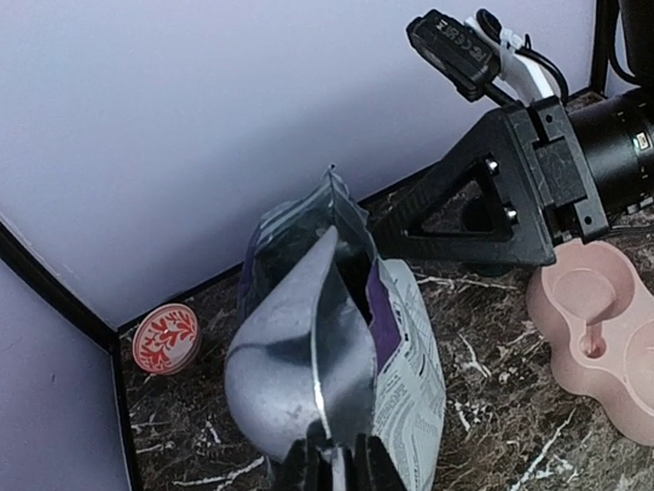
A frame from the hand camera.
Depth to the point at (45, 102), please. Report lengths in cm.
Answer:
Roughly 42.3 cm
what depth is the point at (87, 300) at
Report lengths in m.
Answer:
Roughly 0.633 m
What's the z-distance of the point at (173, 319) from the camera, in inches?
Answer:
Roughly 23.7 in
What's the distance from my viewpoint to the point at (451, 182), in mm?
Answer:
Roughly 170 mm
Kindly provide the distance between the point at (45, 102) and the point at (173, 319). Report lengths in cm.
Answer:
Roughly 36.7 cm
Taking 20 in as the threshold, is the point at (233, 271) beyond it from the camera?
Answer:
Yes
